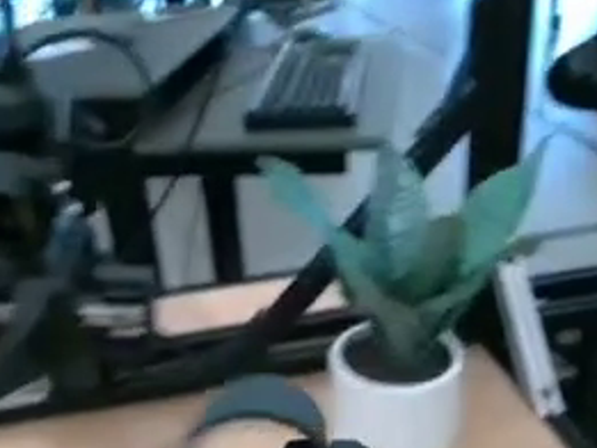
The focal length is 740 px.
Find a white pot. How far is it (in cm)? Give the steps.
Location: (392, 417)
Endpoints: (333, 388), (460, 405)
Apparent size = √((460 − 333)² + (405 − 388)²) = 128 px
Actual size ≈ 9.3 cm
Depth = focal length × actual size ÷ apparent size = 740 × 9.3 ÷ 128 = 53.8 cm
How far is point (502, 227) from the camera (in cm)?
45.6
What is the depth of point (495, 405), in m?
0.60
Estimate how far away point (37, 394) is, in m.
0.64
